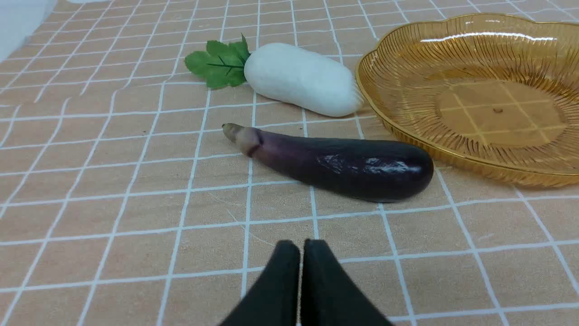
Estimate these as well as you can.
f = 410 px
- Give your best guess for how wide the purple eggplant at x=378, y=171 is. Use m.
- about 0.038 m
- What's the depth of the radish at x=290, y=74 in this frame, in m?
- about 0.378 m
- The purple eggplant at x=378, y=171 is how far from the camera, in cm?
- about 27.8 cm
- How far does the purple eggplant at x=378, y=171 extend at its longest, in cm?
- about 14.5 cm
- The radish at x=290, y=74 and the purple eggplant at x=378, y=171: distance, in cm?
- about 14.7 cm
